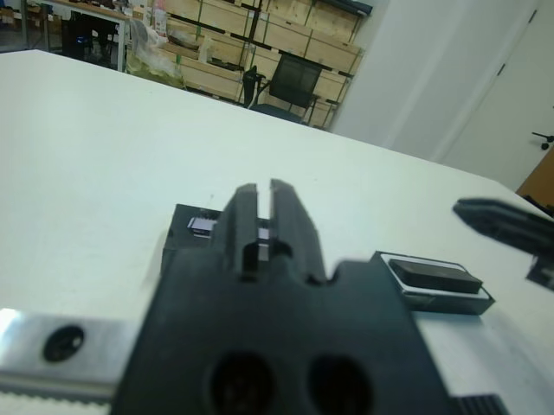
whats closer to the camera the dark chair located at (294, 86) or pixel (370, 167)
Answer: Pixel (370, 167).
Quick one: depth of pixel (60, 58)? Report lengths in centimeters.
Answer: 60.0 cm.
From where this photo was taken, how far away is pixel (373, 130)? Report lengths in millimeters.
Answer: 2834 mm.
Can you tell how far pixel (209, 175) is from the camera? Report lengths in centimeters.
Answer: 32.6 cm.
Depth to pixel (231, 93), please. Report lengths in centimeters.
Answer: 280.8 cm.
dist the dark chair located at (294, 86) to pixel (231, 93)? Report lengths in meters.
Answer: 0.726 m.
